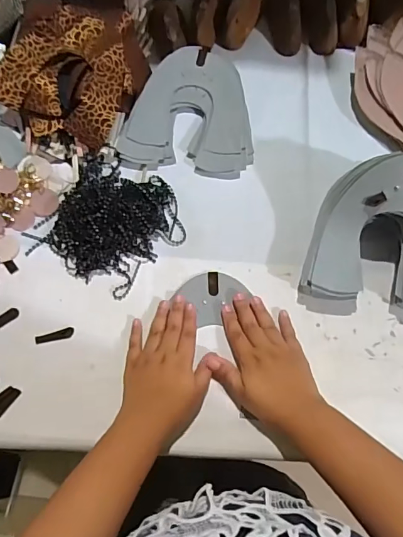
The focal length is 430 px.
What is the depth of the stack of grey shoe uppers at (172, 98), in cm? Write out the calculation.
Edges: (116, 146), (253, 146)
Actual size: about 18.9 cm
Size in pixels = 253 - 116 = 137 px
Distance = focal length * actual size / size in pixels = 430 * 18.9 / 137 = 59.3 cm
